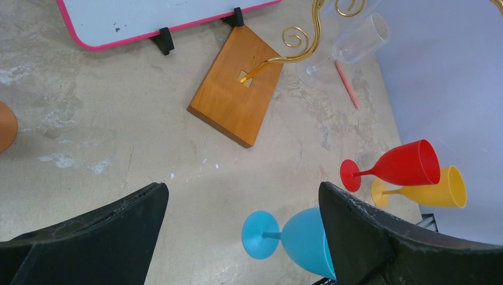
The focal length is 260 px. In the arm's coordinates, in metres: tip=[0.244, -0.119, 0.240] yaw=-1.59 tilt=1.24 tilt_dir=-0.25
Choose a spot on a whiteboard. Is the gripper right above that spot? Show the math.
Whiteboard: pixel (107, 23)
Where the gripper would land: (149, 213)
Gap right in the picture ≈ -0.092 m
Gap up in the picture ≈ 0.216 m
Picture right, in the arm's axes = (cos(yaw), sin(yaw)) = (cos(-1.59), sin(-1.59)) = (-0.019, -1.000)
Picture up, in the arm's axes = (-sin(yaw), cos(yaw)) = (1.000, -0.019)
Move = gap right × picture right + gap up × picture up = -0.092 × (-0.019, -1.000) + 0.216 × (1.000, -0.019) = (0.218, 0.088) m
Goal = tip + move = (0.244, -0.119) + (0.218, 0.088) = (0.462, -0.031) m
Distance to move = √(0.218² + 0.088²) = 0.235 m
Lined up (within 0.02 m)? 0.235 ≥ 0.02, so no
